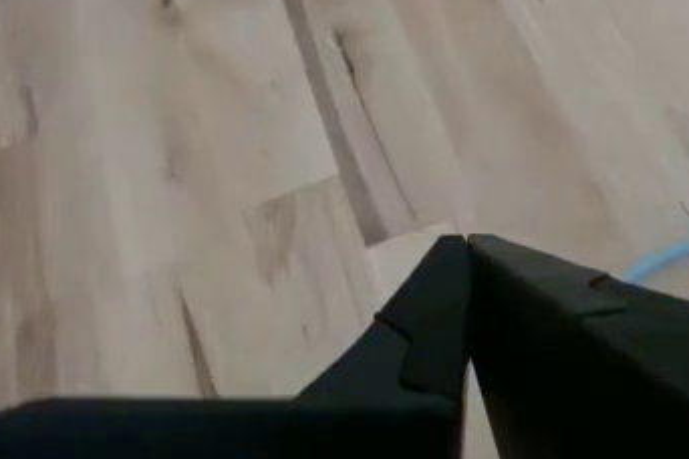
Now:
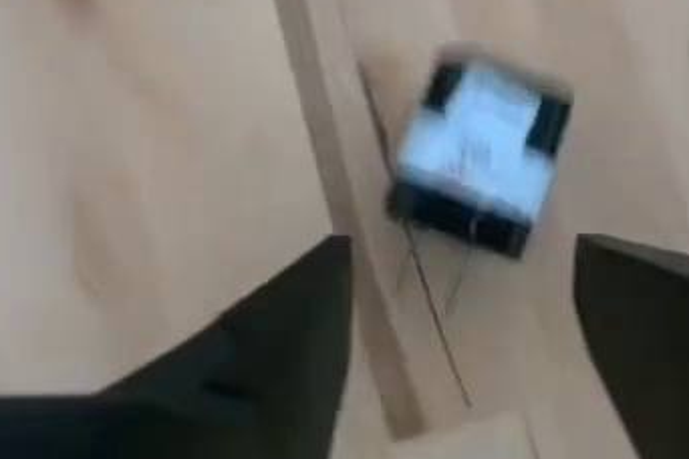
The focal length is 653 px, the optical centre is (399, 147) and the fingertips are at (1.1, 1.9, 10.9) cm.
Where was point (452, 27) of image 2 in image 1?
[390, 6]
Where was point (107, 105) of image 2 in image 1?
[187, 76]
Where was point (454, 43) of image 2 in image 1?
[391, 13]
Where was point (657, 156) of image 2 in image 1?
[525, 61]
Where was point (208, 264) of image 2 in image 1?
[246, 155]
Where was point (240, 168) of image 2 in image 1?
[266, 99]
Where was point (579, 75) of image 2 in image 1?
[469, 23]
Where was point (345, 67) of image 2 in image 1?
[327, 34]
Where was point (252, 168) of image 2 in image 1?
[273, 97]
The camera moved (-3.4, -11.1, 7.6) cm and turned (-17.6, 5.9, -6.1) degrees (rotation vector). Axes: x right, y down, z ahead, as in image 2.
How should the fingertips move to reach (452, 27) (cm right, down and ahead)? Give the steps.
Match in image 1: (390, 6)
Lens distortion: small
Without the rotation = (390, 6) rotated by (17.6, -5.9, 6.1) degrees = (345, -232)
Disparity in y = -232 - 27 = -259 px
Pixels from centre = -232 - 147 = -379 px
Depth = (focal length · move down - pixels from centre · move ahead) / disparity = (653 · (-11.1) - (-379) · 7.6) / (-259) = (-7248.3 - (-2880.4)) / (-259) = -4367.9 / (-259) = 16.9 cm
Right of the camera = (x - centre x) · depth / focal length = (452 - 399) · 16.9 / 653 = 1.4 cm
Down from the camera = (y - centre y) · depth / focal length = (27 - 147) · 16.9 / 653 = -3.1 cm
Offset = (right, down, depth) - fingertips = (1.4, -3.1, 16.9) - (1.1, 1.9, 10.9) = (0.3, -5.0, 6.0) cm
If I closed now, would that point be between the fingertips? no
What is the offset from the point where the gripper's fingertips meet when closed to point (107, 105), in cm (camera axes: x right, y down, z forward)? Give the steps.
Match in image 1: (187, 76)
Lens distortion: small
Without the rotation = (187, 76) rotated by (17.6, -5.9, 6.1) degrees = (107, -179)
Disparity in y = -179 - 105 = -284 px
Pixels from centre = -179 - 147 = -326 px
Depth = (focal length · move down - pixels from centre · move ahead) / disparity = (653 · (-11.1) - (-326) · 7.6) / (-284) = (-7248.3 - (-2477.6)) / (-284) = -4770.7 / (-284) = 16.8 cm
Right of the camera = (x - centre x) · depth / focal length = (107 - 399) · 16.8 / 653 = -7.5 cm
Down from the camera = (y - centre y) · depth / focal length = (105 - 147) · 16.8 / 653 = -1.1 cm
Offset = (right, down, depth) - fingertips = (-7.5, -1.1, 16.8) - (1.1, 1.9, 10.9) = (-8.6, -3.0, 5.9) cm
If I closed now, would that point be between the fingertips? no
